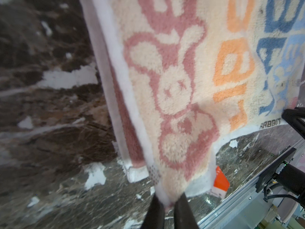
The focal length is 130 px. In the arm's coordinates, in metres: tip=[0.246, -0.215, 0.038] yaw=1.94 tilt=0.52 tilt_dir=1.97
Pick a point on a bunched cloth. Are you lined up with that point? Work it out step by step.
Bunched cloth: pixel (168, 111)
Going straight down, the gripper lands at: (149, 158)
Gap right in the image ≈ 0.011 m
Gap up in the image ≈ 0.050 m
Image right, in the arm's axes = (cos(yaw), sin(yaw)) = (cos(1.94), sin(1.94)) = (-0.361, 0.933)
Image up, in the arm's axes = (-sin(yaw), cos(yaw)) = (-0.933, -0.361)
Move = gap right × image right + gap up × image up = 0.011 × (-0.361, 0.933) + 0.050 × (-0.933, -0.361) = (-0.051, -0.008) m
New position = tip + move = (0.246, -0.215) + (-0.051, -0.008) = (0.195, -0.223) m
Distance to move = √((-0.051)² + (-0.008)²) = 0.052 m
Lined up (within 0.02 m)? 0.052 ≥ 0.02, so no
